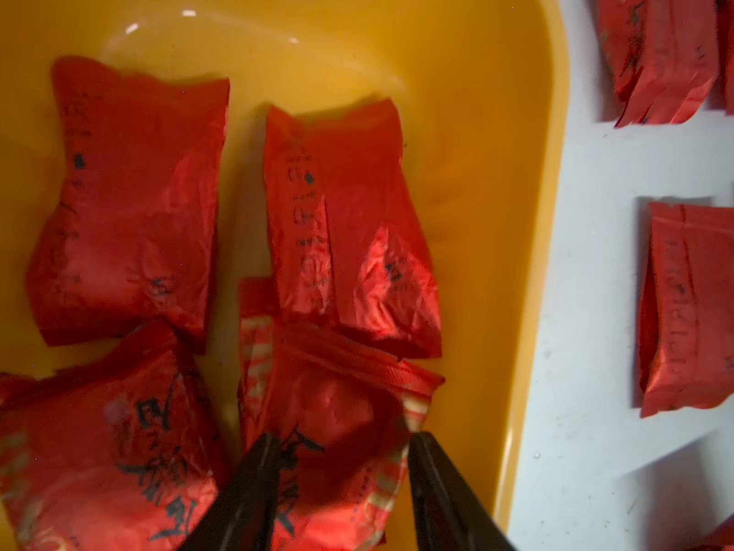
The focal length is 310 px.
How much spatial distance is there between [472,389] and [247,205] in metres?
0.11

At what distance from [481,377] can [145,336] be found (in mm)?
110

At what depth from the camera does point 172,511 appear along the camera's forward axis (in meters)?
0.10

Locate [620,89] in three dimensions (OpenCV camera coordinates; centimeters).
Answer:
(12.4, -8.6, 15.9)

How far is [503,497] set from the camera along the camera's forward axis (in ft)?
0.29

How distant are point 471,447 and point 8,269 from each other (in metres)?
0.15

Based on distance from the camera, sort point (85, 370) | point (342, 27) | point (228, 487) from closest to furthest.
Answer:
point (228, 487), point (85, 370), point (342, 27)

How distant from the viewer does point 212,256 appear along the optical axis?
10.6cm

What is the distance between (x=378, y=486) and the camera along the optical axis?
92mm

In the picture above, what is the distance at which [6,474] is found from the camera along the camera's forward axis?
0.278ft

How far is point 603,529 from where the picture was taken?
0.18m

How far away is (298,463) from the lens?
0.09 m

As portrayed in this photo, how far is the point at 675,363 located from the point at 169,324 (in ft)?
0.77

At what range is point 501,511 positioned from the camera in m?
0.09

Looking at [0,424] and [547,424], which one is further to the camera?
[547,424]

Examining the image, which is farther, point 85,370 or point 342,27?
point 342,27

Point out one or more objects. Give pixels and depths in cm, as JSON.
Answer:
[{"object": "tea bag", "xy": [331, 406], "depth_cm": 9.3}]

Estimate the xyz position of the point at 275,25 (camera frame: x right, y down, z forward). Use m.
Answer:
(-0.039, -0.098, 0.124)
